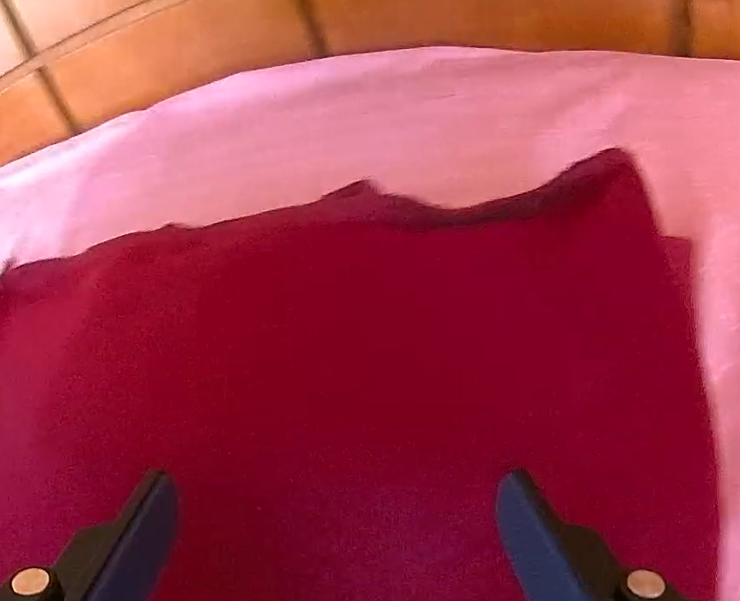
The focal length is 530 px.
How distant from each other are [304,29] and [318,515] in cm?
50.9

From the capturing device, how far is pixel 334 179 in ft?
1.113

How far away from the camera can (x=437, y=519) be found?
16.2 cm

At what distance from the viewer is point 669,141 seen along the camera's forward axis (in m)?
0.294

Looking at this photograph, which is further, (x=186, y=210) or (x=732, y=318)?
(x=186, y=210)

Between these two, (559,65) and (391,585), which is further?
(559,65)

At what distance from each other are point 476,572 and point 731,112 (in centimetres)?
35.9

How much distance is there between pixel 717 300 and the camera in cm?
20.6

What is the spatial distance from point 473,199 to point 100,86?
56.6cm

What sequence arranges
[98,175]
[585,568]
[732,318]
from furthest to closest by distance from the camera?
[98,175] > [732,318] > [585,568]

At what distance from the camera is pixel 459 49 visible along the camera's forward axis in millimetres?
483

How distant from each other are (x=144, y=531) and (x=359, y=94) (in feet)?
1.395

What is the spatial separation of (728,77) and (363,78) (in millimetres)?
335

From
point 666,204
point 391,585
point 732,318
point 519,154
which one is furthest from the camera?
point 519,154

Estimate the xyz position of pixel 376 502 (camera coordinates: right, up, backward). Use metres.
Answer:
(0.003, -0.067, -0.169)

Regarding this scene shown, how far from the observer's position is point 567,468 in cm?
16.1

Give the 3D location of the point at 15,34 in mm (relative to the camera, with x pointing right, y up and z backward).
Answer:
(-475, 381, -546)

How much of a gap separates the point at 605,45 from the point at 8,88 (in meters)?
0.783

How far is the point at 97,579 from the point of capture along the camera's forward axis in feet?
0.227

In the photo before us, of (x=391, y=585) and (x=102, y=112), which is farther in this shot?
(x=102, y=112)

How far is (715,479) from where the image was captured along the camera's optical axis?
151 mm

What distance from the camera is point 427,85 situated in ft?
1.393

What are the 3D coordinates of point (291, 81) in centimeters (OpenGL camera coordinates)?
(-7.7, 22.6, -51.1)
